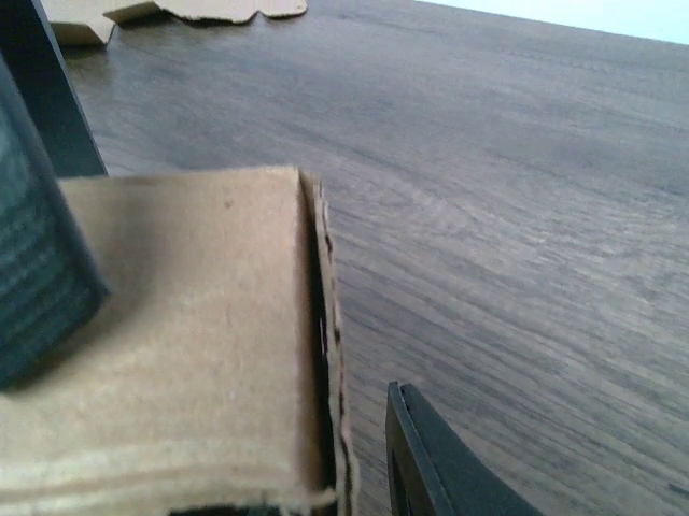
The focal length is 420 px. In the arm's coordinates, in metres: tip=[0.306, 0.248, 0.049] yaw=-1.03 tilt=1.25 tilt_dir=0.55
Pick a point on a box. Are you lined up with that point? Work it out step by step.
Box: pixel (197, 397)
Spot straight below the gripper: (349, 470)
Gap right in the image ≈ -0.016 m
Gap up in the image ≈ -0.023 m (measured in the arm's xy plane; from this camera angle, the point appears above the landing spot)
Image right, in the arm's axes = (cos(yaw), sin(yaw)) = (cos(-1.03), sin(-1.03)) = (0.515, -0.857)
Image up, in the arm's axes = (-sin(yaw), cos(yaw)) = (0.857, 0.515)
Move = gap right × image right + gap up × image up = -0.016 × (0.515, -0.857) + (-0.023) × (0.857, 0.515) = (-0.028, 0.002) m
New position = tip + move = (0.306, 0.248) + (-0.028, 0.002) = (0.278, 0.250) m
Distance to move = √((-0.028)² + 0.002²) = 0.028 m
Lined up (within 0.02 m)? 0.028 ≥ 0.02, so no
